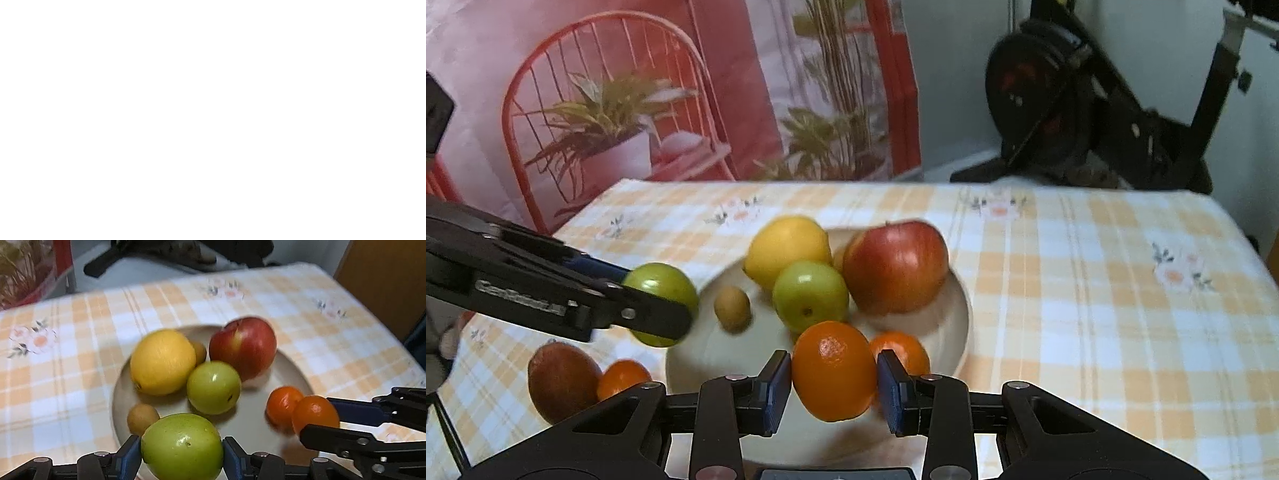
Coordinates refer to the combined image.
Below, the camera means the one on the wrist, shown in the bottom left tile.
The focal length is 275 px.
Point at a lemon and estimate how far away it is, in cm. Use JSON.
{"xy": [163, 366], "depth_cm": 23.1}
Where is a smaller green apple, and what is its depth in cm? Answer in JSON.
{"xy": [213, 386], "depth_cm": 22.3}
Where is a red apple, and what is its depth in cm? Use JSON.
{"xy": [242, 347], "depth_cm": 23.9}
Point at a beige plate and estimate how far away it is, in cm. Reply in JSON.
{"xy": [249, 422], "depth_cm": 25.1}
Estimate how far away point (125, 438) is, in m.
0.212
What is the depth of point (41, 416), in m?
0.236
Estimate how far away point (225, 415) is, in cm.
25.3
